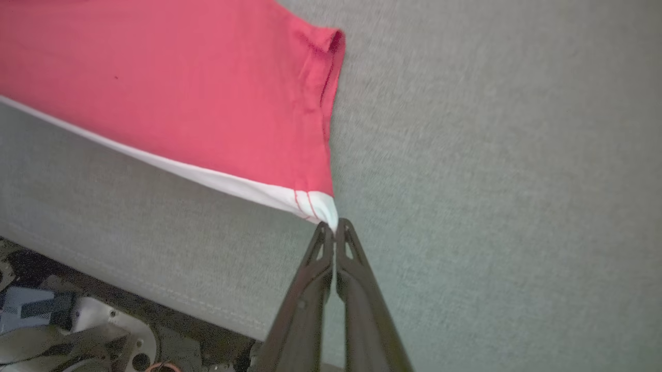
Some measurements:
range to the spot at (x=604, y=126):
19cm
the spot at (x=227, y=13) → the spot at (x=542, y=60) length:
27cm
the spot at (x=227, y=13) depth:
21cm
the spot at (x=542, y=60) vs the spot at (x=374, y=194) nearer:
The spot at (x=374, y=194)
